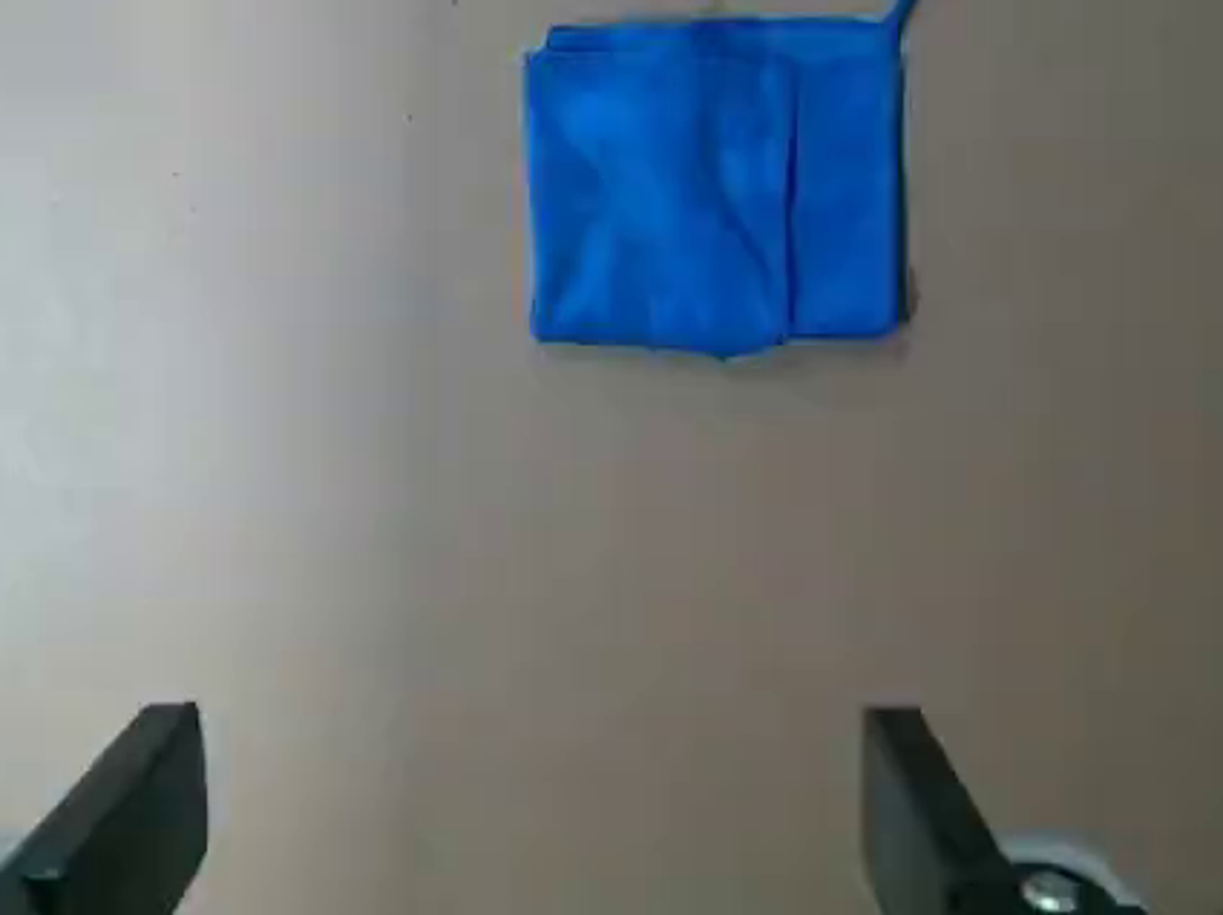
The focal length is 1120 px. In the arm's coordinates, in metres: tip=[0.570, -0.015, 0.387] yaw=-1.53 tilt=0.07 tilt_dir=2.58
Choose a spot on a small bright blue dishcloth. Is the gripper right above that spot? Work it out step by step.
Small bright blue dishcloth: at (717, 162)
Spot straight below the gripper: (618, 306)
Gap right in the picture ≈ 0.046 m
Gap up in the picture ≈ 0.066 m
Picture right, in the arm's axes = (cos(yaw), sin(yaw)) = (cos(-1.53), sin(-1.53)) = (0.041, -0.999)
Picture up, in the arm's axes = (-sin(yaw), cos(yaw)) = (0.999, 0.041)
Move = gap right × picture right + gap up × picture up = 0.046 × (0.041, -0.999) + 0.066 × (0.999, 0.041) = (0.068, -0.043) m
Target = tip + move = (0.570, -0.015) + (0.068, -0.043) = (0.638, -0.058) m
Length of the move = √(0.068² + (-0.043)²) = 0.080 m
Lined up (within 0.02 m)? 0.080 ≥ 0.02, so no
